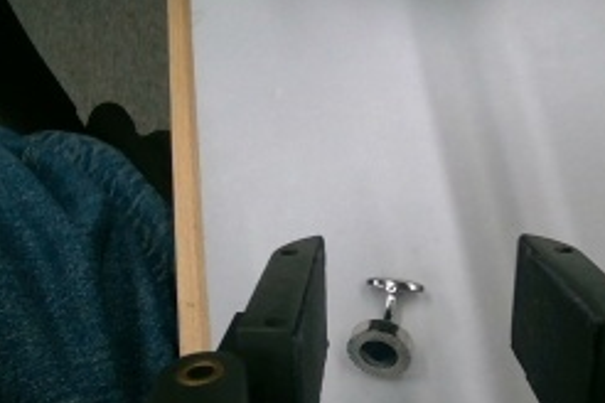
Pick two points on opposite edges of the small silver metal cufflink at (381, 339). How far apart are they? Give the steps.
True span ≈ 2.8 cm
Edge pixels: (375, 375), (391, 281)
Apparent span = √((391 - 375)² + (375 - 281)²) = 95 px
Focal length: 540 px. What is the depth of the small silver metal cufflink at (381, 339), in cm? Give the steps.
Distance from the camera = focal length × true span / apparent span = 540 × 2.8 / 95 = 15.9 cm
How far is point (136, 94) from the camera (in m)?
0.978
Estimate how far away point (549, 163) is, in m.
0.171
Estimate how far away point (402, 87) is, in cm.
18.3
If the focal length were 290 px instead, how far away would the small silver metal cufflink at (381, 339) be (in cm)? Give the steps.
Distance from the camera = focal length × true span / apparent span = 290 × 2.8 / 95 = 8.5 cm
